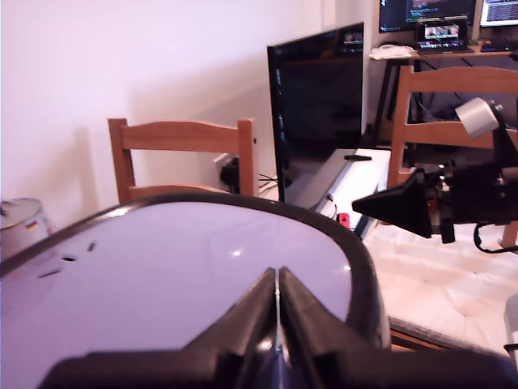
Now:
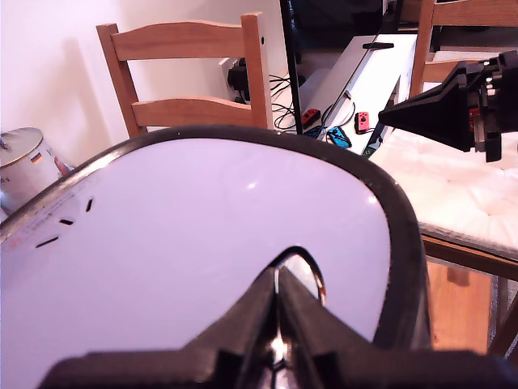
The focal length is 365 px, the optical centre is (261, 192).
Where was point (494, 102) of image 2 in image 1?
[448, 196]
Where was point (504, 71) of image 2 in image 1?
[454, 171]
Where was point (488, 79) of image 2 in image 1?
[441, 177]
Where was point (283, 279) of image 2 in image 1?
on the gripper
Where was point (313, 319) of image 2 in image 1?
on the gripper
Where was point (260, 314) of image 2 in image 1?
on the gripper
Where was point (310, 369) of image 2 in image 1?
on the gripper
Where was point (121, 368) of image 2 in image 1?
on the gripper
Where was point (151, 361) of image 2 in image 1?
on the gripper
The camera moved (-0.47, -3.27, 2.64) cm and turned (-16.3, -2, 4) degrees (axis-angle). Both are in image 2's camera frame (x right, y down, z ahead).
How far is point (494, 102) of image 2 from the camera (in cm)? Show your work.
In image 1: (448, 196)
Lens distortion: small
With the camera's turn undone = (448, 196) rotated by (16.3, 2, -4) degrees = (469, 74)
Shift in y = 74 - 102 = -28 px
Pixels from centre = 74 - 192 = -118 px
Depth = (focal length × move down - pixels from centre × move ahead) / shift = (365 × (-3.27) - (-118) × 2.64) / (-28) = (-1193.55 - (-311.52)) / (-28) = -882.03 / (-28) = 31.5 cm
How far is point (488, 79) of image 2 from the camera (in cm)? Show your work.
In image 1: (441, 177)
Lens distortion: small
With the camera's turn undone = (441, 177) rotated by (16.3, 2, -4) degrees = (463, 53)
Shift in y = 53 - 79 = -26 px
Pixels from centre = 53 - 192 = -139 px
Depth = (focal length × move down - pixels from centre × move ahead) / shift = (365 × (-3.27) - (-139) × 2.64) / (-26) = (-1193.55 - (-366.96)) / (-26) = -826.59 / (-26) = 31.8 cm
